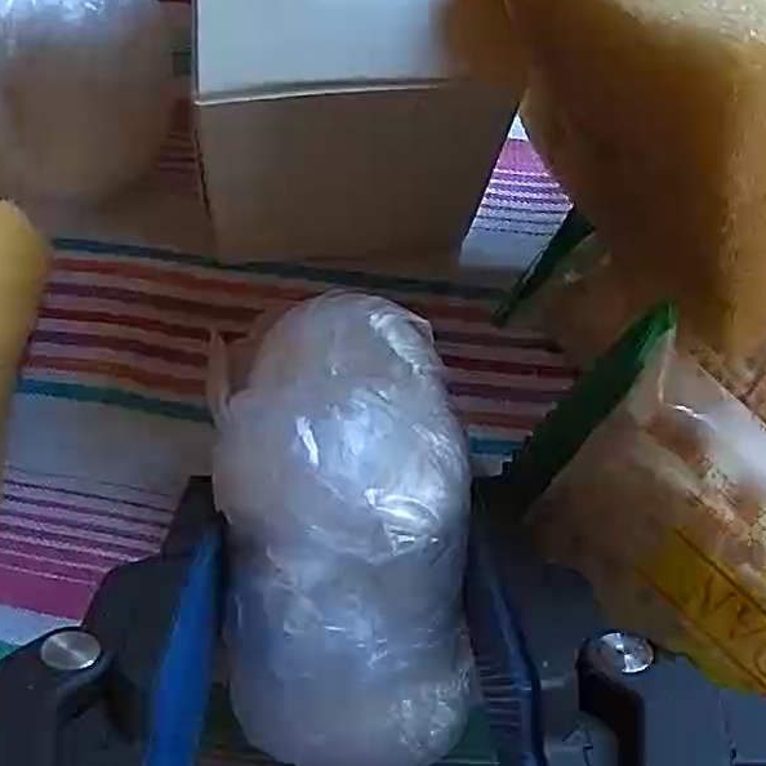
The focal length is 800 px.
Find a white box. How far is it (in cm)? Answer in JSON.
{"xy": [348, 132], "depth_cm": 12.0}
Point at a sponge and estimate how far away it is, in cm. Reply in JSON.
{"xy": [678, 39], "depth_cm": 8.6}
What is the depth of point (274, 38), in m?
0.12
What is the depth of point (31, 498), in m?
0.13
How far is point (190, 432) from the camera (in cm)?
13.9
